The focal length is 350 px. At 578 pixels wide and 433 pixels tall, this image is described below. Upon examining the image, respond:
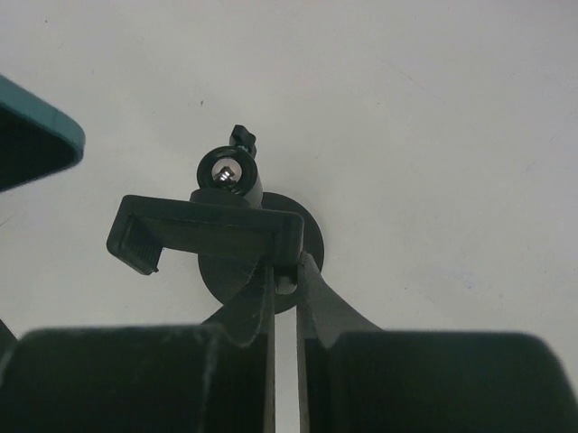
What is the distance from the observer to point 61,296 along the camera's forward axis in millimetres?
308

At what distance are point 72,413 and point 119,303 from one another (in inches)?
12.23

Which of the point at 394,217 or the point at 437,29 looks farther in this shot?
the point at 437,29

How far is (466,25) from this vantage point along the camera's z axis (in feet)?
1.311

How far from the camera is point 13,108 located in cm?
8.0

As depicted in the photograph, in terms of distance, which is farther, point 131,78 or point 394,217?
point 131,78

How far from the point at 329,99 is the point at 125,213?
28.4 cm

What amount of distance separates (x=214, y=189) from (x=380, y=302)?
0.209 meters

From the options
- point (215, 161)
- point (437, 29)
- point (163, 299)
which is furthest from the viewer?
point (437, 29)

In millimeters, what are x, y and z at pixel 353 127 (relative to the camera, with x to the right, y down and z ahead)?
(65, -96, 359)

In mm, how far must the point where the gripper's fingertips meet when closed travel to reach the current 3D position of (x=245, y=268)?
157

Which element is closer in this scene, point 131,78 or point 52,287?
point 52,287

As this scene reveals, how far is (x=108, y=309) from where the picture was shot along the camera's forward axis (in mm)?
304

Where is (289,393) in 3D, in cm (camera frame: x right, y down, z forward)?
(0.0, 14.0, 28.4)

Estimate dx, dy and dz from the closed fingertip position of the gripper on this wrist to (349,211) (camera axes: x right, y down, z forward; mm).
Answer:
(58, -27, 182)

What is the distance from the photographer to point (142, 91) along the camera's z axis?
0.373 meters

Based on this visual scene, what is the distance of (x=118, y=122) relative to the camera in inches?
14.23

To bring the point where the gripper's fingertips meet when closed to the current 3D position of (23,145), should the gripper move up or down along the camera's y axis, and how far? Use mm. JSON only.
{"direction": "up", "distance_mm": 37}

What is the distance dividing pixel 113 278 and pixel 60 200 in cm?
9.7

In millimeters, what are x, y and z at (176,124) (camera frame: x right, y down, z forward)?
(-116, -100, 360)

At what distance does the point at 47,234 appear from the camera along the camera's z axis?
32.5 cm

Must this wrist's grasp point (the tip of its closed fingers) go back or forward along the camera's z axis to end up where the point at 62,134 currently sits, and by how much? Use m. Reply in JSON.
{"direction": "back", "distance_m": 0.059}

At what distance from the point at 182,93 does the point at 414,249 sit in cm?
28.4

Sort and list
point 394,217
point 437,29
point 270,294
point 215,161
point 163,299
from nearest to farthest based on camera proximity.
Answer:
point 270,294 → point 215,161 → point 163,299 → point 394,217 → point 437,29

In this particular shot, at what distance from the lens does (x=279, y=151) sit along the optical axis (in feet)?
1.151

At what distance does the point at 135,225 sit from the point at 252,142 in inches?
3.00

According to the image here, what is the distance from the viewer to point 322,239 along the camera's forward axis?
323 mm
